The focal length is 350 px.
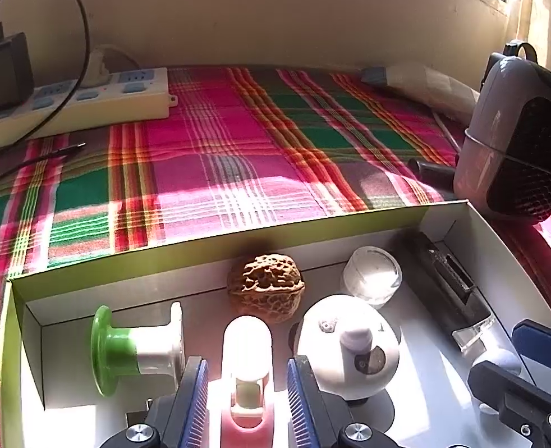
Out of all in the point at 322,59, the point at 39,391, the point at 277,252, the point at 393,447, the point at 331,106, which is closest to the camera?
the point at 393,447

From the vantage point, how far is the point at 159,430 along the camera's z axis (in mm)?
72

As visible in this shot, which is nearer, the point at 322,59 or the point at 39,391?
the point at 39,391

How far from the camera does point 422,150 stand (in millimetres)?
316

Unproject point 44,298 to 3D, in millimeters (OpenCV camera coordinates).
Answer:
(-92, 27, 113)

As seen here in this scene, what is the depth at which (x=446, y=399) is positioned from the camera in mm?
131

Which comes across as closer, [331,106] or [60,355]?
[60,355]

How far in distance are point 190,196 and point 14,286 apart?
11.7cm

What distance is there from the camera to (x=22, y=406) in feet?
0.27

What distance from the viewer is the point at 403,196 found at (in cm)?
24.1

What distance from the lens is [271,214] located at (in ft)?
0.66

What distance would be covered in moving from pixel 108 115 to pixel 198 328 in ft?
0.69

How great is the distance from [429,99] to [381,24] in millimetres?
135

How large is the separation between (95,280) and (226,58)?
1.186ft

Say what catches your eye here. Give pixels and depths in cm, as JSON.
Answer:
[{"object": "walnut", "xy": [265, 282], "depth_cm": 13.2}, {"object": "shallow white box", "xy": [422, 221], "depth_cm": 18.3}, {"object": "white domed gadget", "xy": [351, 355], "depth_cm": 12.1}, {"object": "green-and-white spool", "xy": [135, 349], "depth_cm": 10.1}, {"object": "power strip", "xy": [41, 109], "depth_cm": 23.2}]

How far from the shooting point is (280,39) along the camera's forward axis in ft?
1.32

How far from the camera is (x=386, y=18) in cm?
41.2

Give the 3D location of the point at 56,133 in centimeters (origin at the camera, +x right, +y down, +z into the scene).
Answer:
(-18.2, -8.5, 24.5)
